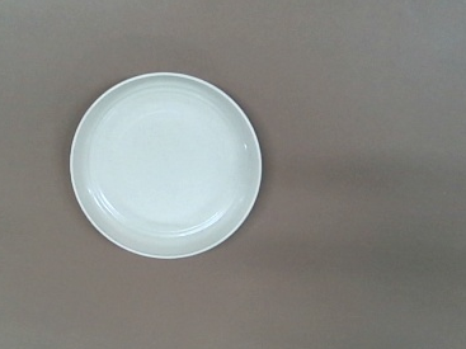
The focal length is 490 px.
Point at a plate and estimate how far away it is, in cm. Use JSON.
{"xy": [166, 155], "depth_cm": 52.7}
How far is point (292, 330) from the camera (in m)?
0.60
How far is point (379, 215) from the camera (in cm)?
54.9
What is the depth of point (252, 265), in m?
0.57
